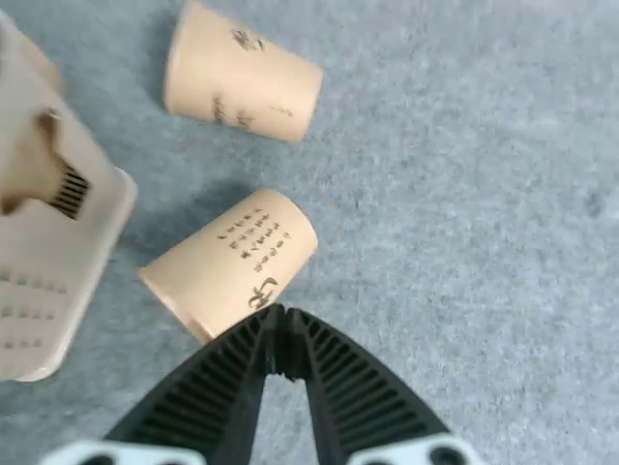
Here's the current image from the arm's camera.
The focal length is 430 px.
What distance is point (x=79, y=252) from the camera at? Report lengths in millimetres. The camera is 252 mm from point (x=79, y=252).
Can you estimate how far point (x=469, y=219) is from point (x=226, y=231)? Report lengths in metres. Straight line: 0.188 m.
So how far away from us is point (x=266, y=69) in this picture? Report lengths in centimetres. Somewhere near 26.1 cm.
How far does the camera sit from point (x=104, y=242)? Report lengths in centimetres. Depth: 28.1 cm.
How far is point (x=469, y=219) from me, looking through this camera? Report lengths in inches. 13.0 in.
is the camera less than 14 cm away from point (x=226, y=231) no
